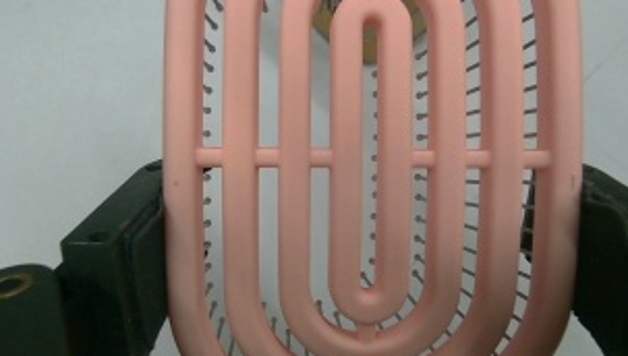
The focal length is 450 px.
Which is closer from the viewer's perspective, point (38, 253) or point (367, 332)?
point (367, 332)

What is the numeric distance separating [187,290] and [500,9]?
0.068 m

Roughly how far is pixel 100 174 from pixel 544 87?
0.585 ft

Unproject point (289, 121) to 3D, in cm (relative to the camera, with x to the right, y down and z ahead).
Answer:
(-0.4, -0.9, 7.2)

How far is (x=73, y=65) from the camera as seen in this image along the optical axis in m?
0.219

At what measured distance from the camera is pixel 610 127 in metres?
0.232

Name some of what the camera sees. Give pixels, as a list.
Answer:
- pink vented hairbrush (369, 160)

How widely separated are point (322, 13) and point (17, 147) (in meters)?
0.151

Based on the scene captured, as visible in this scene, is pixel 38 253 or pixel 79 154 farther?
pixel 79 154

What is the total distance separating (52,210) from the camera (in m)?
0.186

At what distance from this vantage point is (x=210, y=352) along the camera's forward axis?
77 mm

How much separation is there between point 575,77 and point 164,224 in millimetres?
69

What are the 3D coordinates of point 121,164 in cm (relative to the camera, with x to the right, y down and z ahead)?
(-8.3, -0.6, 19.8)

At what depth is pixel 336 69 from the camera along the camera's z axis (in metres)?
0.074

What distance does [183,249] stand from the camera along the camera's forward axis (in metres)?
0.070

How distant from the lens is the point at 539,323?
73 millimetres

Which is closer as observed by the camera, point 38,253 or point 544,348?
point 544,348

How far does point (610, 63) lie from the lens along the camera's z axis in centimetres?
25.4
